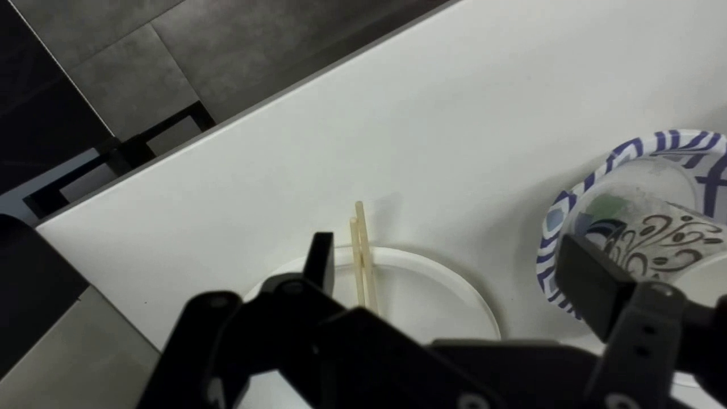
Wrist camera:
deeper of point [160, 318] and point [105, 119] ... point [105, 119]
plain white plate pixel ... [431, 295]
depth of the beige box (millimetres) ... no beige box in this image
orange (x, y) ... not visible
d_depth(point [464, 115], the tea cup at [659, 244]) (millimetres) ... 58
